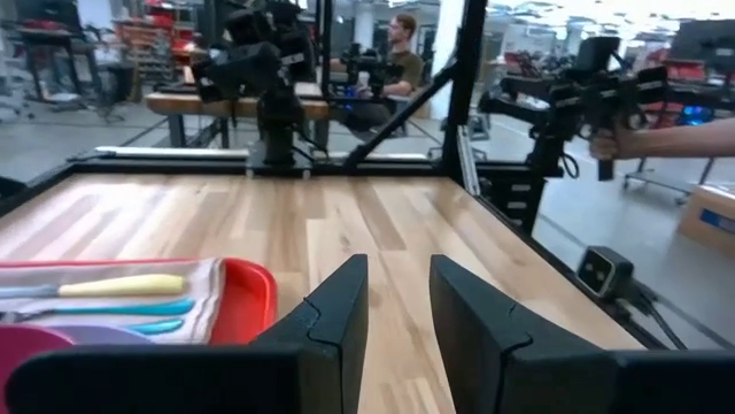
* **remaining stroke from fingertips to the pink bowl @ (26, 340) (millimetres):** 72
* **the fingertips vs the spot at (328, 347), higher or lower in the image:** higher
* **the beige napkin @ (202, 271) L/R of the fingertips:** left
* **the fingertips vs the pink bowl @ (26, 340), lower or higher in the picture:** higher
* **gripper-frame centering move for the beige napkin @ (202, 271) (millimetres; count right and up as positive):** (-184, -135)
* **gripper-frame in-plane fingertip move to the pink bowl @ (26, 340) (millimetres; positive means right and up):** (-203, -84)
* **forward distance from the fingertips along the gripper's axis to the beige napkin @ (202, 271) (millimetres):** 241
